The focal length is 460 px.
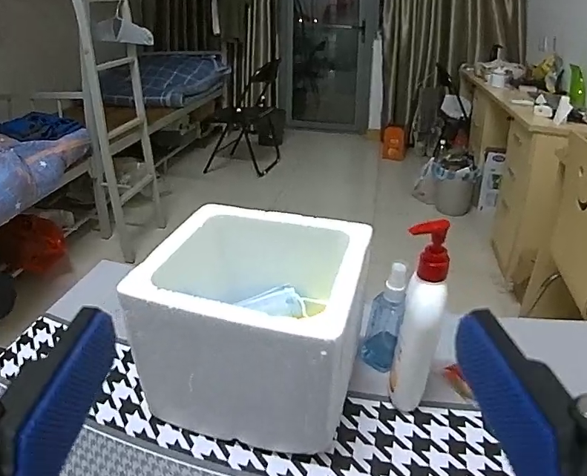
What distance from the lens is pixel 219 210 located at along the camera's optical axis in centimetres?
46.5

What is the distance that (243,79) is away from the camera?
12.318 ft

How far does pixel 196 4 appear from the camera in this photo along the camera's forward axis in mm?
3522

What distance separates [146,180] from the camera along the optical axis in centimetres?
218.2

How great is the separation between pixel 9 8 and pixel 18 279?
173.4 cm

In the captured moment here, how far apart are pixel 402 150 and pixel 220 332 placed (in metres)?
3.245

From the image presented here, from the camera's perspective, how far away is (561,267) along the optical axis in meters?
1.208

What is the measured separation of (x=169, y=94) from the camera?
2.974 metres

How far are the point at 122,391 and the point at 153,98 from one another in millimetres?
2848

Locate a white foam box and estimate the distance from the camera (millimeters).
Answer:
(240, 349), 323 millimeters

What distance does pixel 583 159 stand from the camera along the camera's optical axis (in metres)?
1.053

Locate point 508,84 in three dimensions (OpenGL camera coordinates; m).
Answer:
(1.346, 0.917, -2.484)

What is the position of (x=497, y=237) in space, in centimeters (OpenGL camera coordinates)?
(101.5, -1.7, -211.4)

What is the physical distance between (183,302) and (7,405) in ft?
0.830

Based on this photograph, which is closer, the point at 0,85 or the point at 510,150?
the point at 510,150

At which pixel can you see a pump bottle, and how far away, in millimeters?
(421, 327), 380 millimeters

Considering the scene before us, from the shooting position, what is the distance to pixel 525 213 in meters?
1.721

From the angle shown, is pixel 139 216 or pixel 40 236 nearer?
pixel 40 236

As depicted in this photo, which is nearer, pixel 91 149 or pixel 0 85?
pixel 91 149
